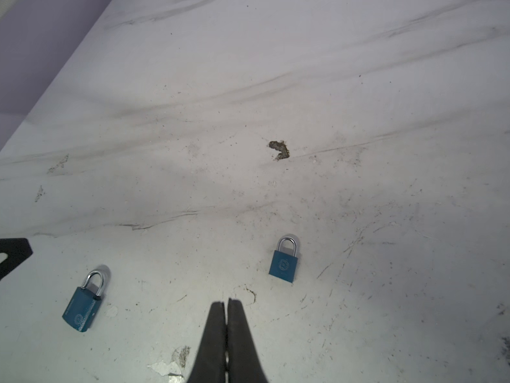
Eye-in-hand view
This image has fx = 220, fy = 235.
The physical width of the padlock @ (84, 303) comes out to 36 mm.
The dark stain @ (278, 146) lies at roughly 284 mm from the camera.
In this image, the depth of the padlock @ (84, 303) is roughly 261 mm.
